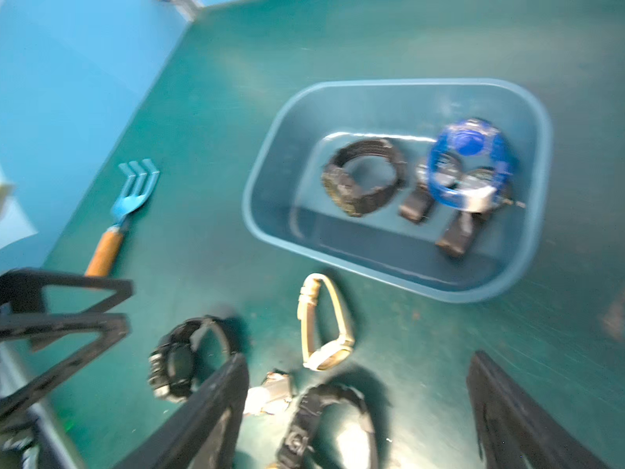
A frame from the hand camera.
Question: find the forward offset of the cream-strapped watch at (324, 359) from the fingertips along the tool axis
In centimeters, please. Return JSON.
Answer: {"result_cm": 8.5}

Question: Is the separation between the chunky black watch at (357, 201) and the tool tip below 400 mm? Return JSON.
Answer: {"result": true}

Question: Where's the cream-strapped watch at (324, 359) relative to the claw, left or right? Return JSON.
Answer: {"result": "left"}

